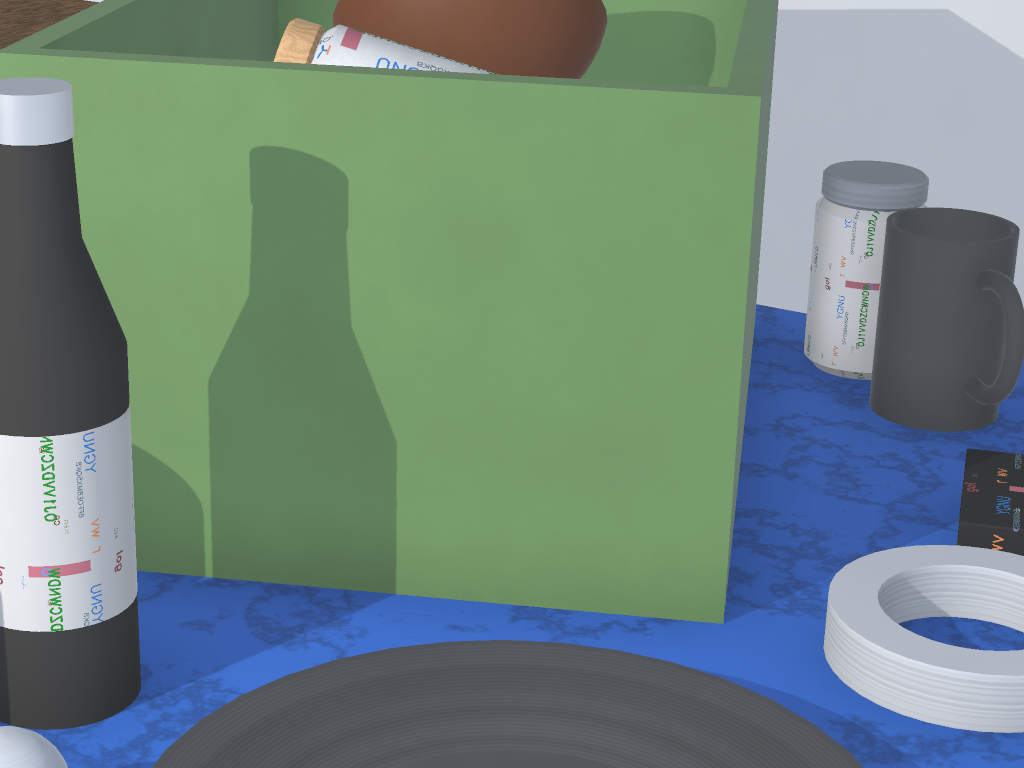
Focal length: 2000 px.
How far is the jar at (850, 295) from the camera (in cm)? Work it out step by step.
Physical span ~ 12.0 cm
Edges: (833, 374), (881, 161)
Span in the image = sqrt((881 - 833)**2 + (374 - 161)**2) = 218 px
Depth = focal length * physical span / span in the image = 2000 * 12.0 / 218 = 110.1 cm
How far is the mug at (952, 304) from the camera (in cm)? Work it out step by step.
Physical span ~ 12.1 cm
Edges: (941, 431), (962, 209)
Span in the image = sqrt((962 - 941)**2 + (431 - 209)**2) = 223 px
Depth = focal length * physical span / span in the image = 2000 * 12.1 / 223 = 108.5 cm
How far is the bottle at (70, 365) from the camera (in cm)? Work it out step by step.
Physical span ~ 23.3 cm
Edges: (70, 84), (70, 727)
Span in the image = 727 - 84 = 643 px
Depth = focal length * physical span / span in the image = 2000 * 23.3 / 643 = 72.5 cm
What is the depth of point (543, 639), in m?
0.809
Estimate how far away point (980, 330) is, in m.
1.022
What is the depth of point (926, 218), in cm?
106.5
